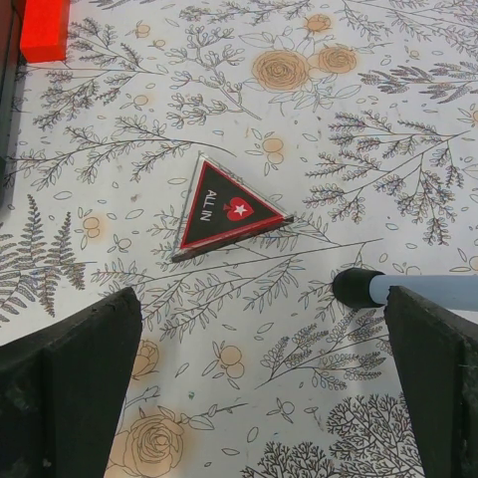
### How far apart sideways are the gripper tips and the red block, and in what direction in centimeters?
left by 15.0 cm

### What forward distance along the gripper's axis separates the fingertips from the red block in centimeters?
~21.0 cm

